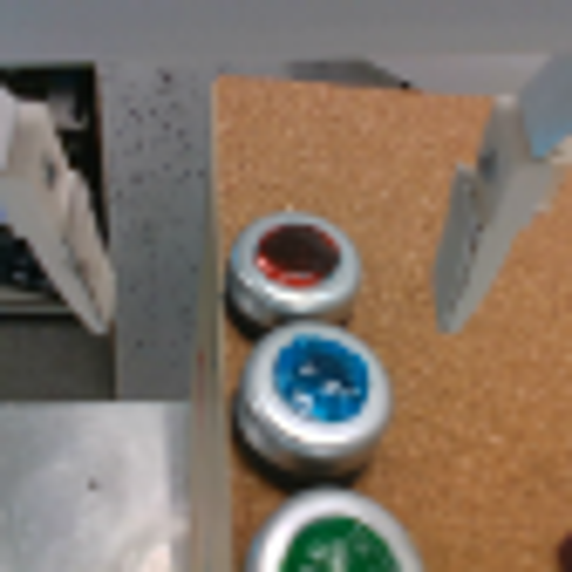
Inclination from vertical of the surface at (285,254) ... 78 deg
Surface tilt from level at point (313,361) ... 3 deg
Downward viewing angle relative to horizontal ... 49 deg
